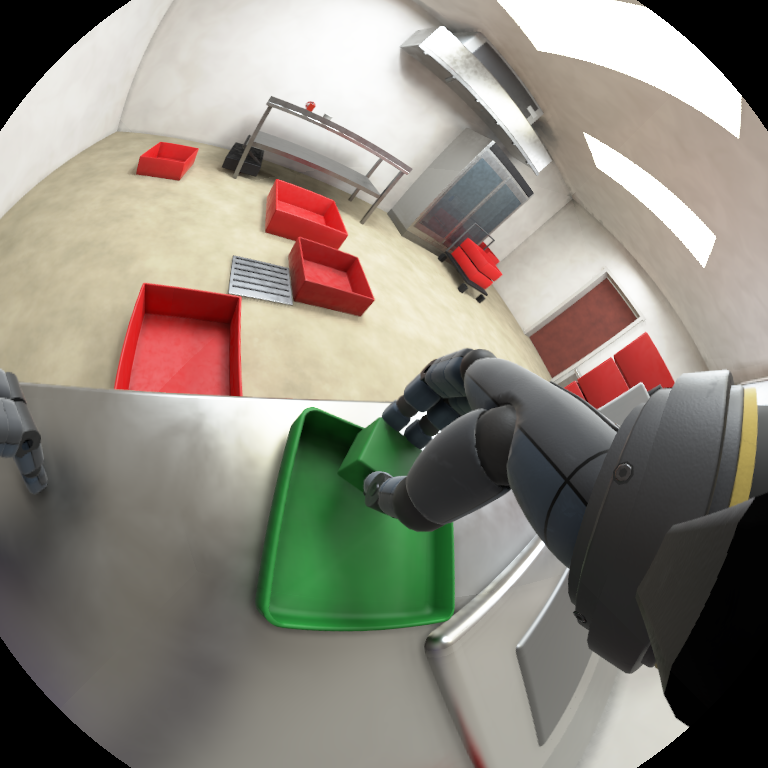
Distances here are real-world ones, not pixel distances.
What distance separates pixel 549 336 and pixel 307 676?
6167 millimetres

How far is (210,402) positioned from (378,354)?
1.674 m

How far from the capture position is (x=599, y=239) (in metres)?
3.846

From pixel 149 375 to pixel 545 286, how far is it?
6252mm

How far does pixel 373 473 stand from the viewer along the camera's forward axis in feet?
0.450

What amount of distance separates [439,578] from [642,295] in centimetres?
589.3

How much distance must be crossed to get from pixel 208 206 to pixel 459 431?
2.419 meters

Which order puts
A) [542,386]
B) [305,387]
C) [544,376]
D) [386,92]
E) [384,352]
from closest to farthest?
[542,386]
[305,387]
[384,352]
[386,92]
[544,376]

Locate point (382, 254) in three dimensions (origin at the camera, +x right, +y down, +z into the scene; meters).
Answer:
(-0.016, -1.404, 2.782)

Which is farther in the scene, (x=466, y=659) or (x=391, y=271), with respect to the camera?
(x=391, y=271)

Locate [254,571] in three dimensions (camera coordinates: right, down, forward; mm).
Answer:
(-70, 102, 115)

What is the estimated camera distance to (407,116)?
97.69 inches

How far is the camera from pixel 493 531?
245 mm

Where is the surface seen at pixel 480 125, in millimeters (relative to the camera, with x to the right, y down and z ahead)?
(1449, -3882, 2686)

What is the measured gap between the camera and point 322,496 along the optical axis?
0.163 m

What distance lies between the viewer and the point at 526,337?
17.061 ft

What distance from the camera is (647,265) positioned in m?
2.953

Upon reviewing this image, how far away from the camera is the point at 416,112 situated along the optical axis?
2.437 meters

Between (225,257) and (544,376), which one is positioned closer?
(225,257)

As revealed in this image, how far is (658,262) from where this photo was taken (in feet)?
8.091

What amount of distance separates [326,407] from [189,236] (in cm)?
187.6

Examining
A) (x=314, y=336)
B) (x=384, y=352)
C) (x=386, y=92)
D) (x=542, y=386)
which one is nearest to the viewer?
(x=542, y=386)

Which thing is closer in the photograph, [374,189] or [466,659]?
[466,659]
